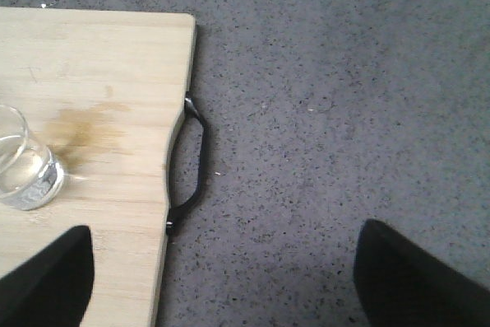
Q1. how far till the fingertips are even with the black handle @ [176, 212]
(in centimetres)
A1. 14

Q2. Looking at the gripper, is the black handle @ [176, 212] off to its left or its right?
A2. left

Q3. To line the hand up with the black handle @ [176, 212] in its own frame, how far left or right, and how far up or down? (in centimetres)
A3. 4 left, then 7 down

